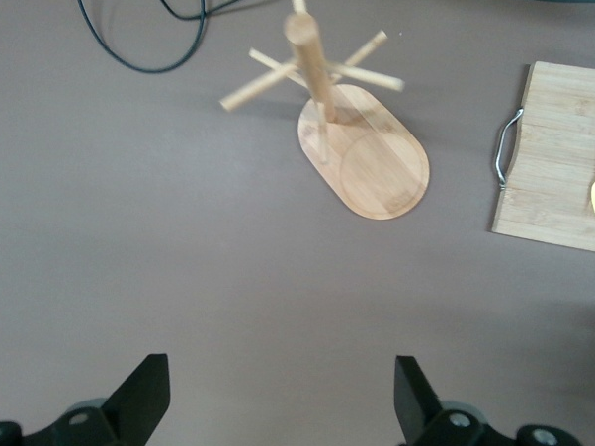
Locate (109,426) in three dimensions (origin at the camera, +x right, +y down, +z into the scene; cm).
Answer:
(-5.3, 5.8, 10.8)

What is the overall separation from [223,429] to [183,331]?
0.177 m

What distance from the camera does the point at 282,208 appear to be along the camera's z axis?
596 millimetres

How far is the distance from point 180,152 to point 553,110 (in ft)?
1.798

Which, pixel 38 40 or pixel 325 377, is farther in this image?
pixel 38 40

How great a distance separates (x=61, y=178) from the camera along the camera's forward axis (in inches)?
25.59

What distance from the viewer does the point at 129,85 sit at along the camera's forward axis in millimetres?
624

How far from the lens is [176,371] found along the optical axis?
2.085ft

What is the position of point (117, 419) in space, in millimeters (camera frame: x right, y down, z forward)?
(-54, 59, 114)

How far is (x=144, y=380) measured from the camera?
0.426 feet

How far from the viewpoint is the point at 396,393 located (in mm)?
144

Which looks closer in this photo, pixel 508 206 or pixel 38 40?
pixel 508 206

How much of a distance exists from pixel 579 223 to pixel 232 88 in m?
0.540

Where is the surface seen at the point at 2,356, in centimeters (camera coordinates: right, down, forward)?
(-52.7, 23.9, 68.4)

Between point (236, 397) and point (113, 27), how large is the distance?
630 mm

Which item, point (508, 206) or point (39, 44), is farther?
point (39, 44)

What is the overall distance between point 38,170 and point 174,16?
13.56 inches

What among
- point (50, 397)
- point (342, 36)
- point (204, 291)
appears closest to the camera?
point (342, 36)

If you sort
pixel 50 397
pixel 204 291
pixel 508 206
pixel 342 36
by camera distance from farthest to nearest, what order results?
pixel 50 397, pixel 204 291, pixel 342 36, pixel 508 206

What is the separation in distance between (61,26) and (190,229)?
39.4 centimetres

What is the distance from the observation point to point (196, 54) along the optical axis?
60.5 cm

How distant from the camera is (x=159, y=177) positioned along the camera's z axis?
2.047ft

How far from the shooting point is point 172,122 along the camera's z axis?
24.26 inches
